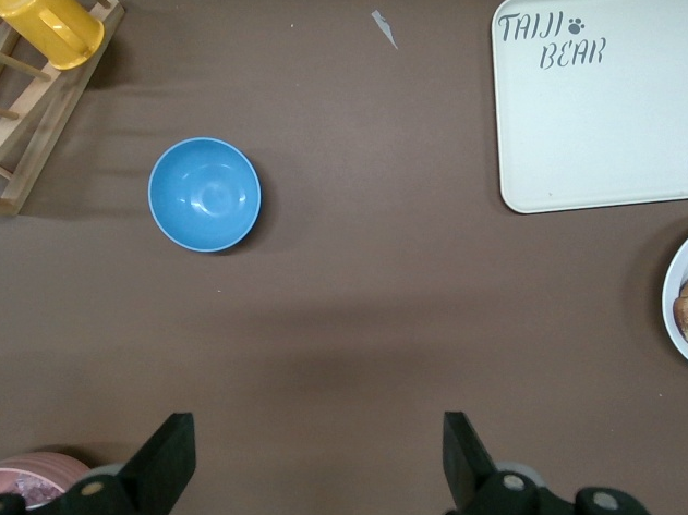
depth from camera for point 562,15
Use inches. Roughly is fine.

20 inches

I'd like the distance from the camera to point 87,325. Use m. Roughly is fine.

0.57 metres

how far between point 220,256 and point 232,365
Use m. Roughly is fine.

0.15 metres

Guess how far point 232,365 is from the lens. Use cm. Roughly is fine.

57 centimetres

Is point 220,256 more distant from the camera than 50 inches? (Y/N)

N

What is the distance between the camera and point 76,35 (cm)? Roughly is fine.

45 centimetres

